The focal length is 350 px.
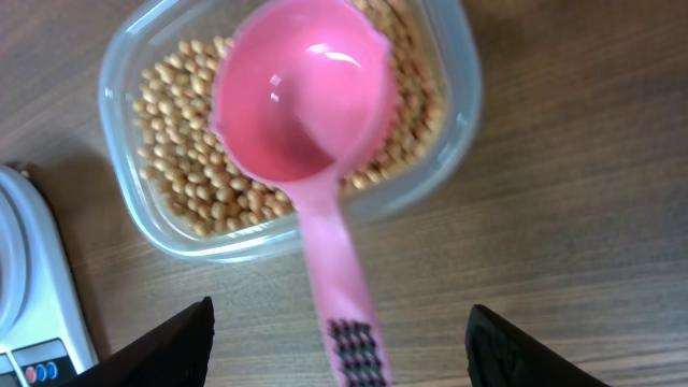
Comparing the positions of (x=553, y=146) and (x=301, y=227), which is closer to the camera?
(x=301, y=227)

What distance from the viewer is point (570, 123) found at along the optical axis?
0.163 meters

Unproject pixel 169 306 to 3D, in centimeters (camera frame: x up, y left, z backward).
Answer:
(-8.4, 12.5, -25.4)

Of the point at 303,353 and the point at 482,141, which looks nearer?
the point at 482,141

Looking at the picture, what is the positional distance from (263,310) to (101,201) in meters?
0.160

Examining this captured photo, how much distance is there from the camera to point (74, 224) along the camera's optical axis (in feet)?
0.927

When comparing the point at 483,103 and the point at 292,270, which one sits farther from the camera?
the point at 292,270

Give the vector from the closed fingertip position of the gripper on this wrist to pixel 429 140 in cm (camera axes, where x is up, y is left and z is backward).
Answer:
(5.7, -3.8, -5.2)

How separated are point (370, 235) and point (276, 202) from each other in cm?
6.3

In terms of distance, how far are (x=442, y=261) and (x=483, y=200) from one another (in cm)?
3.9

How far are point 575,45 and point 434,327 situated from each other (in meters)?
0.156

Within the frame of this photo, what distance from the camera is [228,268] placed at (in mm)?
233

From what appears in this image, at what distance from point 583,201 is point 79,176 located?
0.345m

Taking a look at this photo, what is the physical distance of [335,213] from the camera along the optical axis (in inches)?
4.97

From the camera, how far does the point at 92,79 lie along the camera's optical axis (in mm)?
266

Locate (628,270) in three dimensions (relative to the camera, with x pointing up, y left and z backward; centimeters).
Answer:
(-3.6, -13.2, -15.9)

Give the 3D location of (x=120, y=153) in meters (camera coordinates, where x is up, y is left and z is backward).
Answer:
(0.019, 0.103, -0.162)

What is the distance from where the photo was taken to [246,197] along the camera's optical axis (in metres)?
0.169

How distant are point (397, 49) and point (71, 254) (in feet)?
0.994

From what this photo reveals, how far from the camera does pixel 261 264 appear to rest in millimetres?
224

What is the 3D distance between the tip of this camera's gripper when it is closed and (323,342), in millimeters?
132

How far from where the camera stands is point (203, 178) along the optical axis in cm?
16.8

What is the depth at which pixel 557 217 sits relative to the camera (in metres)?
0.167

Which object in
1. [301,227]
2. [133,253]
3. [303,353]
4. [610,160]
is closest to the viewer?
[301,227]

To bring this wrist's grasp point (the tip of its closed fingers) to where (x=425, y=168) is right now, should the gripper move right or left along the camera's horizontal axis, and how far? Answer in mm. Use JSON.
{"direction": "right", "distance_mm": 30}

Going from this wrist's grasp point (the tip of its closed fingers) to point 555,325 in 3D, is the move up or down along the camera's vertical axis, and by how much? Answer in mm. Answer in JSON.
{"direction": "down", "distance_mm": 30}

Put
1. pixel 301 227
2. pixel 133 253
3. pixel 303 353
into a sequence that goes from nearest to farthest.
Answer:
1. pixel 301 227
2. pixel 303 353
3. pixel 133 253
